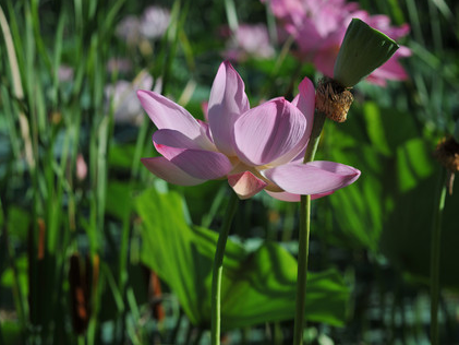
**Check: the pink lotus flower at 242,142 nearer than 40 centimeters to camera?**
No

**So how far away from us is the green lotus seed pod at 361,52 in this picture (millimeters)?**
It's 742 millimeters away.

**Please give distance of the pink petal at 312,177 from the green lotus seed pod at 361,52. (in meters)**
Just about 0.103 meters.

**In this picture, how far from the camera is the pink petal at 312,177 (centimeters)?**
It's roughly 75.1 centimeters from the lens.

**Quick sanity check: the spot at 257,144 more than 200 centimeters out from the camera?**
No

